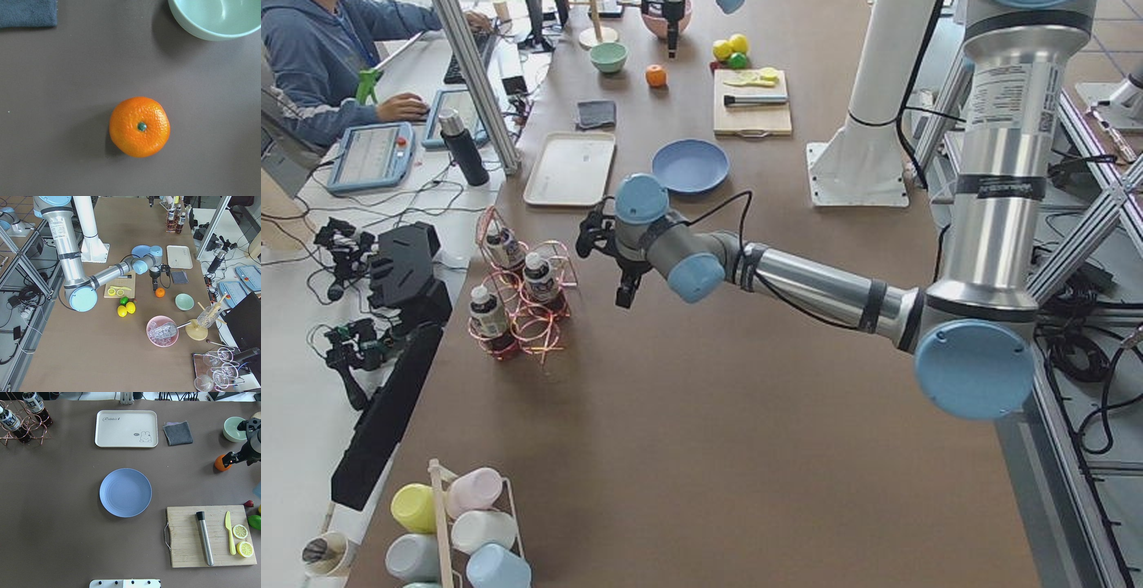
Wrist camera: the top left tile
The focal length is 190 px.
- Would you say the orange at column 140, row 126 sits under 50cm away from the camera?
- Yes.
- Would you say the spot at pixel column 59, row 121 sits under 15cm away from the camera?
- No.
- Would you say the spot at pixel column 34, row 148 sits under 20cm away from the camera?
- No.
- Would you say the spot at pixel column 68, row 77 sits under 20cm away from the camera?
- No.
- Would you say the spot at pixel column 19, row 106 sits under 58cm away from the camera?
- Yes.
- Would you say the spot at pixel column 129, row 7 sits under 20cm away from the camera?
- No.
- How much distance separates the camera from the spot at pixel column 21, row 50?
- Roughly 25.4cm from the viewpoint.
